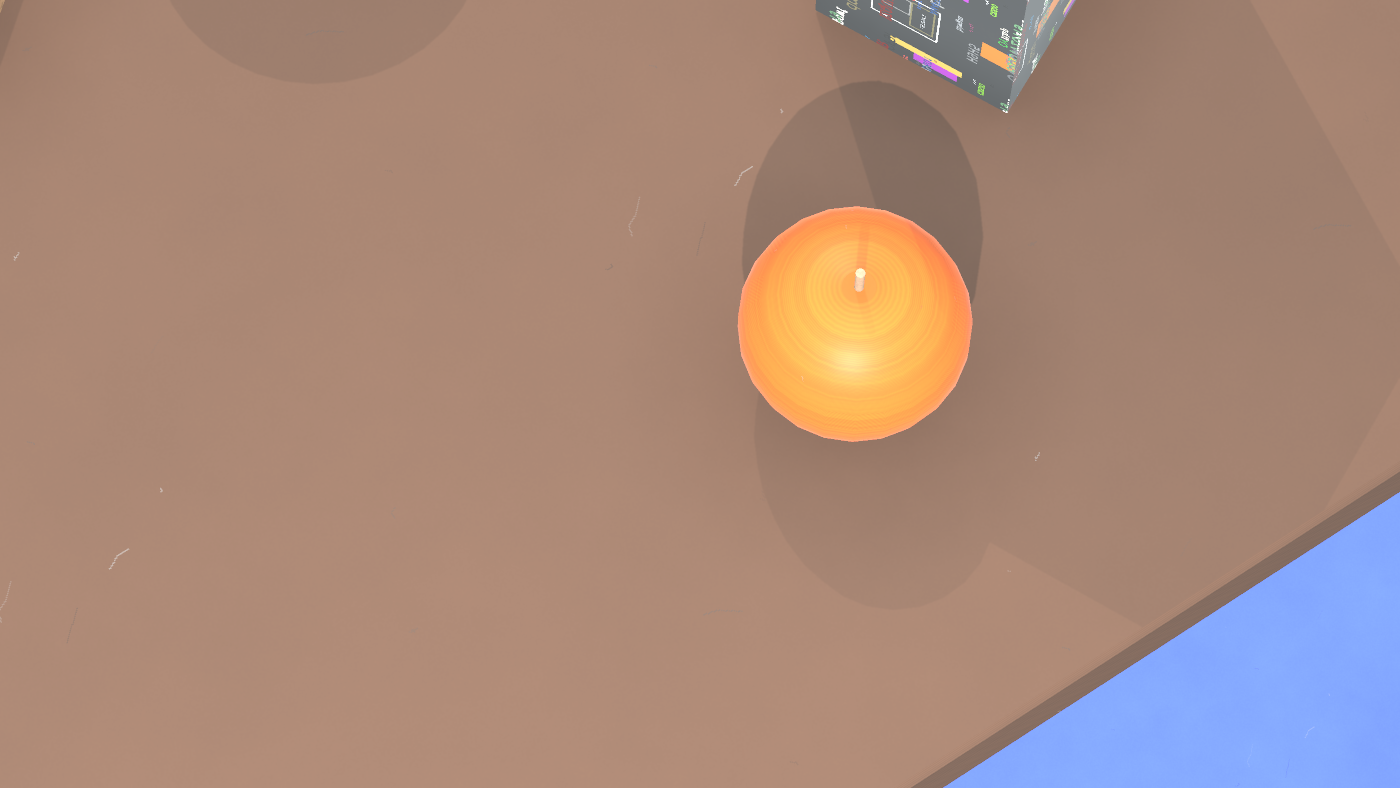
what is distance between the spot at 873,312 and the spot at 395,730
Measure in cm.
17 centimetres
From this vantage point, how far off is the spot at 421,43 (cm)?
129 centimetres
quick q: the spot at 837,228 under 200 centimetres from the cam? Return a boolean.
True
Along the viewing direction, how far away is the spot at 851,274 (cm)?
121 centimetres
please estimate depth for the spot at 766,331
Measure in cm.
121 centimetres
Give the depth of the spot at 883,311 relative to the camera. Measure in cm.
120 centimetres
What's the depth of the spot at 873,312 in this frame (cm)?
120 centimetres
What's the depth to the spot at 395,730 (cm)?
123 centimetres
